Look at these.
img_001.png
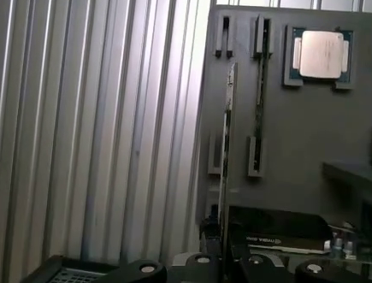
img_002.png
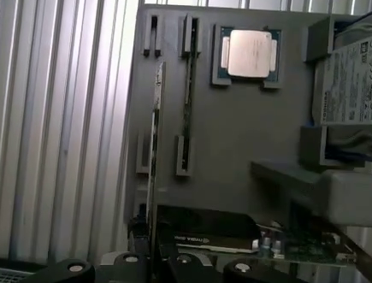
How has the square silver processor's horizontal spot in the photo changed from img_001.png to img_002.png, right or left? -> left
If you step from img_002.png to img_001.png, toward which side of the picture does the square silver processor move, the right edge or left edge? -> right edge
